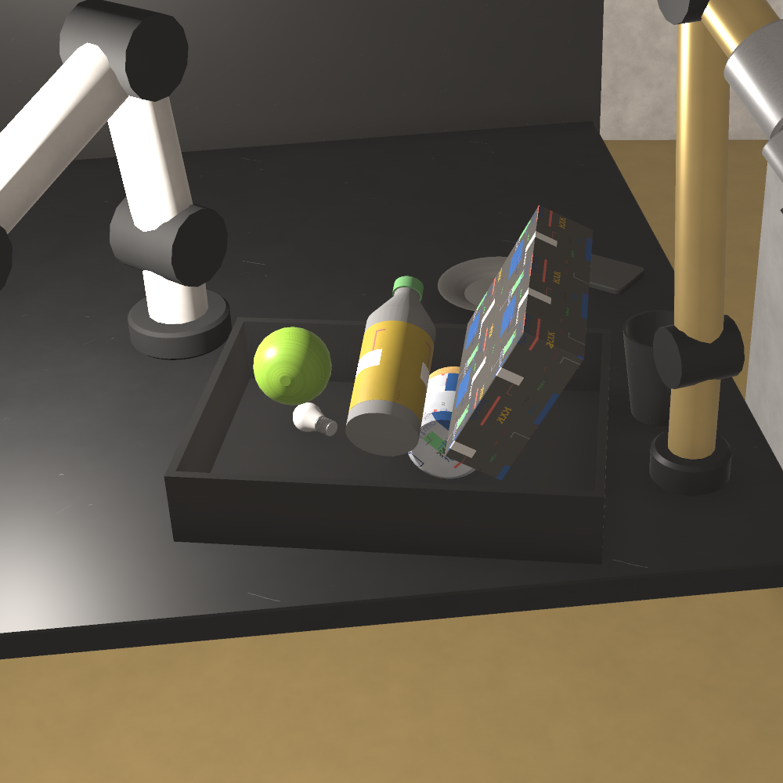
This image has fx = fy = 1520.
Quick one: the box seen at column 521, row 344 nearer the lens than the spot at column 143, row 59? -> yep
What's the distance to the spot at column 403, row 167 from the camera position? -> about 2.15 meters
In terms of depth, which comes first from the camera: the spot at column 424, row 27 or the bottle seen at column 392, row 373? -> the bottle seen at column 392, row 373
What is the distance between the camera and the spot at column 251, row 418? -> about 1.61 meters
Assess if the spot at column 119, row 58 is at a larger distance from the camera than the spot at column 781, row 597. -> nope
How far is the bulb seen at column 313, row 420 from me, looking through this camera? -> about 1.56 meters
Can you tell how far the spot at column 467, row 398 is from the camera? -> about 1.41 meters
